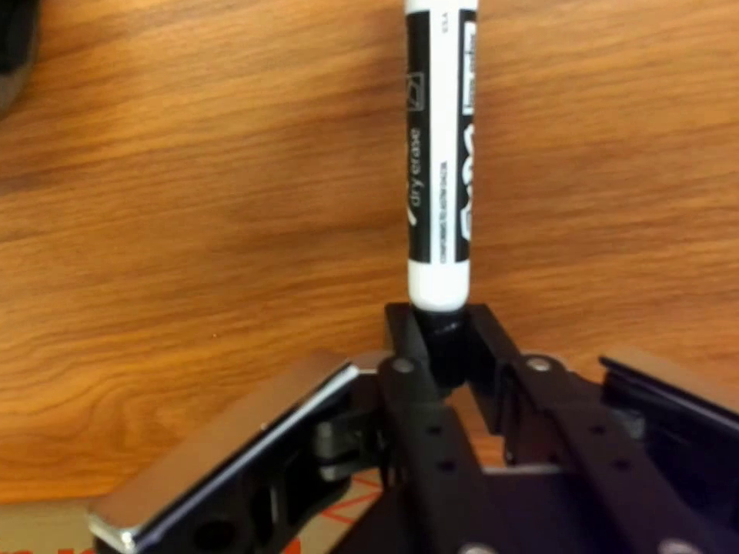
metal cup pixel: Not found
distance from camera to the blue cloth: Not found
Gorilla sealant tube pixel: Not in the image
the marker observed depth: 143mm
